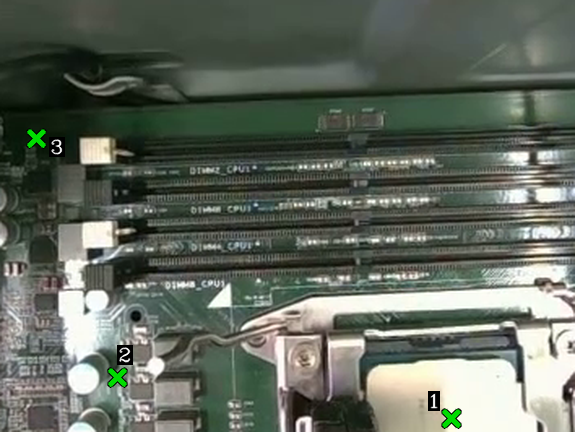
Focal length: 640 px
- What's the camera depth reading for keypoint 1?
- 16.6 cm.
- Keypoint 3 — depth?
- 17.4 cm.
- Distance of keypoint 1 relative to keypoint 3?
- 13.2 cm.
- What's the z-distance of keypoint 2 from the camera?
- 17.5 cm.
